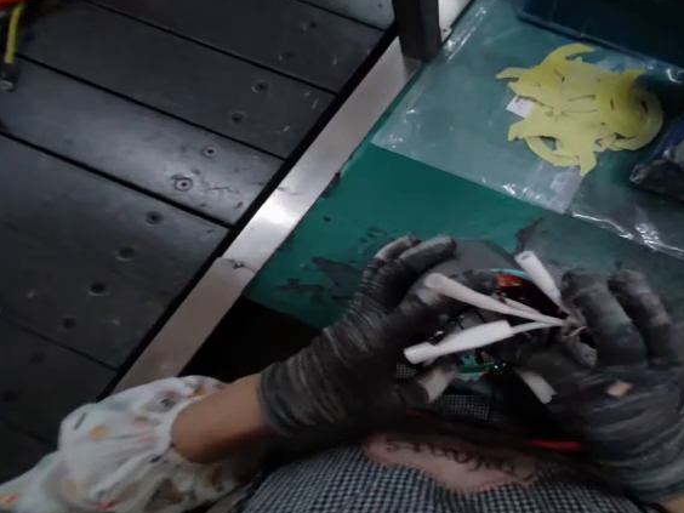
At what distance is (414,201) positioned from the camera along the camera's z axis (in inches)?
14.24

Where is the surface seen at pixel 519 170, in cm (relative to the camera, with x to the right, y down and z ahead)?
(16.7, -11.0, 33.9)

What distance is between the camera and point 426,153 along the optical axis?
1.192 feet

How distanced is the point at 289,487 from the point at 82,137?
1.530 feet

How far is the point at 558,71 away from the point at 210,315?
453 mm

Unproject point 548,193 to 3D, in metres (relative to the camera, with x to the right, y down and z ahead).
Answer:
(0.190, -0.079, 0.324)

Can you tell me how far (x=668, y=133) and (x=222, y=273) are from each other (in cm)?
45.9

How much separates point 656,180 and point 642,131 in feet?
0.24

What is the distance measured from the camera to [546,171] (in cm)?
33.4

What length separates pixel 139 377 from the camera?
0.41 metres

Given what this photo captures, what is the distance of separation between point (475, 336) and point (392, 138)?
27.5 centimetres

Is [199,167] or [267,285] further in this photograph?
[199,167]

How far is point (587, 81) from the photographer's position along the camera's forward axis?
1.103 ft

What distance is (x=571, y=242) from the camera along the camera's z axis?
315 mm

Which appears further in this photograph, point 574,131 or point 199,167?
point 199,167

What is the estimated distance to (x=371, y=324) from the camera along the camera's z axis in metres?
0.22

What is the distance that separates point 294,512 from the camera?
193mm

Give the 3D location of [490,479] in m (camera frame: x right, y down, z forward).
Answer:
(0.085, 0.176, 0.198)

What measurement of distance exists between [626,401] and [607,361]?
0.03 meters

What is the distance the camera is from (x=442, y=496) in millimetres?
185
